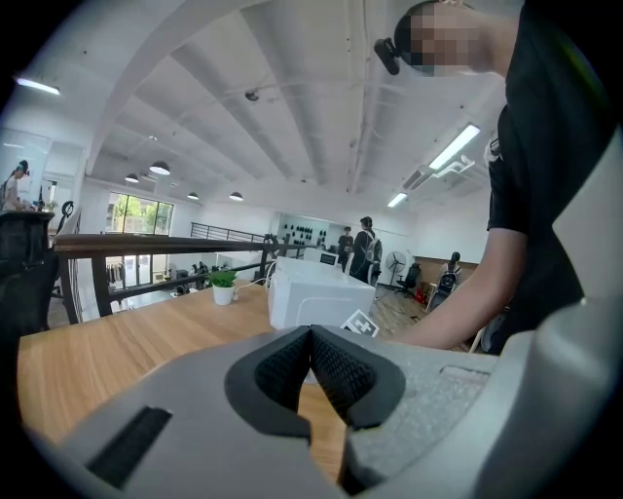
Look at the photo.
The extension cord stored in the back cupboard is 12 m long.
<question>From where the camera stands, is pixel (323, 272) or pixel (318, 122) closer? Tell me briefly.</question>
<answer>Going with pixel (323, 272).</answer>
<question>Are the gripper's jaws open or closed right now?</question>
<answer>The gripper's tips are touching or nearly touching, so it looks closed.</answer>
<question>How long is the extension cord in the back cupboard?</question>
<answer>12 m</answer>
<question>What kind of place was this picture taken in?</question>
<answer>It is a large, bright indoor room with a white beamed ceiling, railings and several people around.</answer>
<question>Pixel (271, 150) vs pixel (278, 307): is the first one nearer the camera? True or false?</question>
<answer>false</answer>
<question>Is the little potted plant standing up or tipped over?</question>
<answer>Standing upright</answer>
<question>Quick one: depth of the spot at pixel (311, 292), in centimeters? Tell me briefly.</question>
<answer>41cm.</answer>
